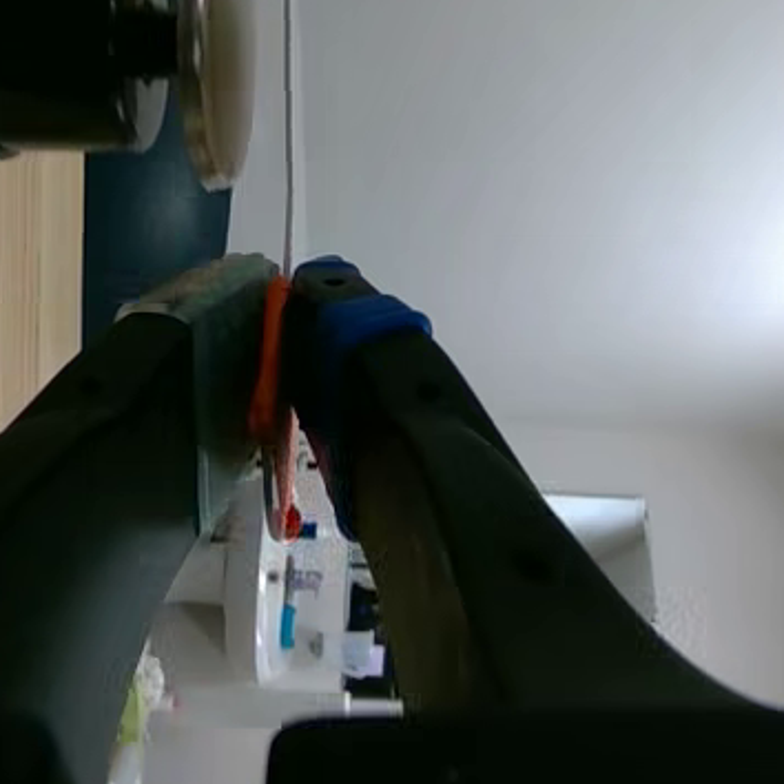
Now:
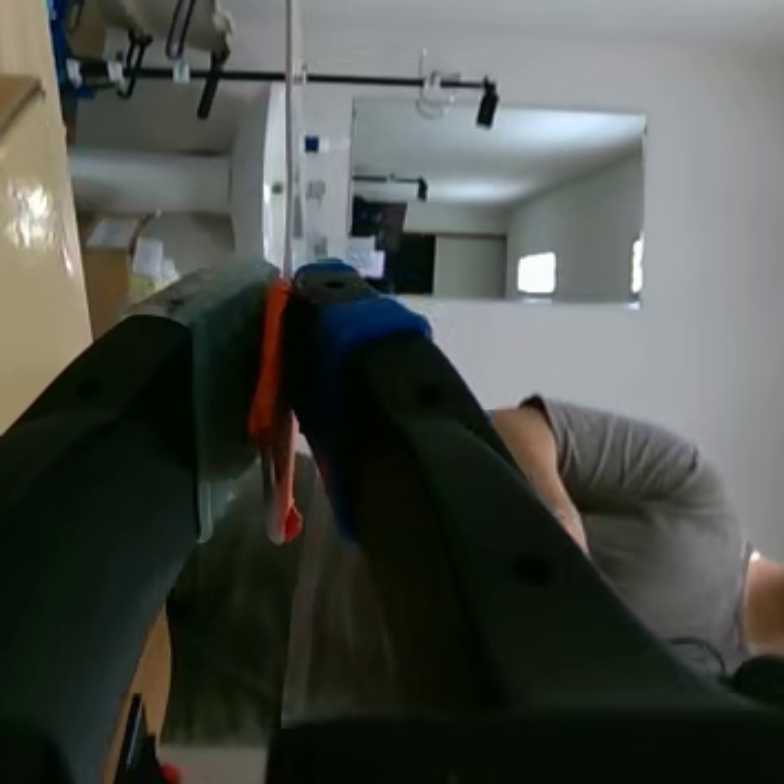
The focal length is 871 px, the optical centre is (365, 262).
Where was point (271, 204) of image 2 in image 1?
[266, 594]
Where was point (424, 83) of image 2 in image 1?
hidden
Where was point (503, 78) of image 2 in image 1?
hidden
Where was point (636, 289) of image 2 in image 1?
hidden
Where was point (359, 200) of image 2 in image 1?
[358, 588]
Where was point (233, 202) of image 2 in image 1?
[226, 593]
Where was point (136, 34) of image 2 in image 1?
hidden
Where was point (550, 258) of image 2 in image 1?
hidden
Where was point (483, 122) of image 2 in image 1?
hidden
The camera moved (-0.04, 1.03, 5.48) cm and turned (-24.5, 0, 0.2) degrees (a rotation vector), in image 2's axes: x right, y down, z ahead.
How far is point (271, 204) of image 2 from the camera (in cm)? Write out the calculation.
In image 1: (266, 594)
Lens distortion: small
Without the rotation = (266, 594) rotated by (24.5, 0, -0.2) degrees = (273, 207)
Shift in y = 207 - 204 = 3 px, too small to triangulate
Depth by eye ~ 223.6 cm
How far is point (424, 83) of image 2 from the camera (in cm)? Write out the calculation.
In image 1: hidden, so can't triangulate
Depth by eye ~ 189.6 cm
